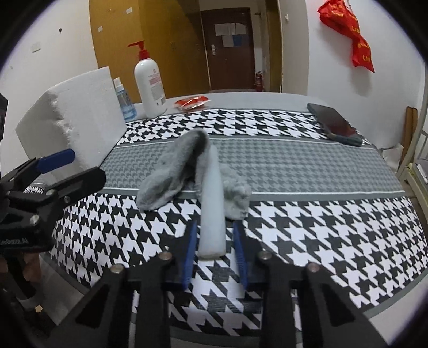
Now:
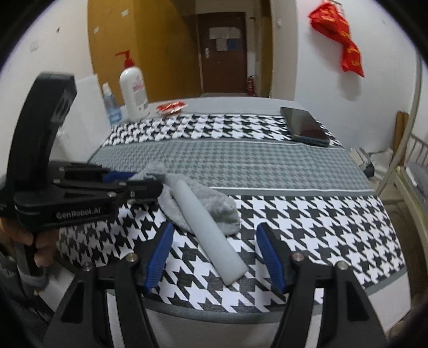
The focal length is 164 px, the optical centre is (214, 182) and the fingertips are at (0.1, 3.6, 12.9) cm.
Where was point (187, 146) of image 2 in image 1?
[223, 144]
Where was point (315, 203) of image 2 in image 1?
[364, 207]
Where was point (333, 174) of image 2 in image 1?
[372, 176]
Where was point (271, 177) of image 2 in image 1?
[320, 180]
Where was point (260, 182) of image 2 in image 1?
[312, 186]
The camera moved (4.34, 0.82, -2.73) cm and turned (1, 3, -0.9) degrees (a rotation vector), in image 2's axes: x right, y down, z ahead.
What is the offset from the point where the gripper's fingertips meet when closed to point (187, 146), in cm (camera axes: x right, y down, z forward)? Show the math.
Same point in image 1: (223, 144)
Lens distortion: small
With the camera's turn undone = (223, 144) rotated by (-1, -3, 0.9) degrees = (215, 147)
Parallax in x = 215 - 187 = 28 px
Pixels from centre = 215 - 214 = 1 px
Depth = (focal length * move right - pixels from centre * move ahead) / parallax = (164 * 4.34 - 1 * (-2.73)) / 28 = (711.76 - (-2.73)) / 28 = 714.49 / 28 = 25.5 cm
Right of the camera = (x - centre x) * depth / focal length = (187 - 214) * 25.5 / 164 = -4.2 cm
Down from the camera = (y - centre y) * depth / focal length = (146 - 182) * 25.5 / 164 = -5.6 cm
Offset = (right, down, depth) - fingertips = (-4.2, -5.6, 25.5) - (0.1, 3.6, 12.9) = (-4.3, -9.2, 12.6) cm
Between the fingers? no
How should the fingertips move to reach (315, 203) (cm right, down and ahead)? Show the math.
Same point in image 1: (364, 207)
Lens distortion: too large to triangulate
Estimated depth ~ 15.5 cm
Right of the camera ~ 11.2 cm
Down from the camera ~ 2.3 cm
Offset = (right, down, depth) - fingertips = (11.2, 2.3, 15.5) - (0.1, 3.6, 12.9) = (11.1, -1.3, 2.6) cm
Between the fingers? no
